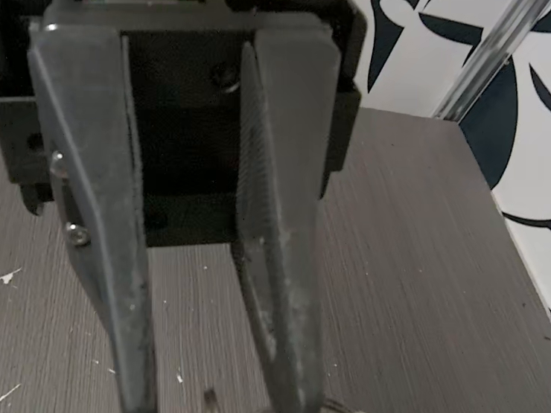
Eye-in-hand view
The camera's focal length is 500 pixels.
### Which has the larger depth value, the spot at pixel (409,258) or the spot at pixel (511,24)?
the spot at pixel (511,24)

### Which has the larger depth value, the spot at pixel (485,21) or the spot at pixel (461,369)?
the spot at pixel (485,21)

### Which has the larger depth value, the spot at pixel (523,60) or the spot at pixel (290,50)?
the spot at pixel (523,60)

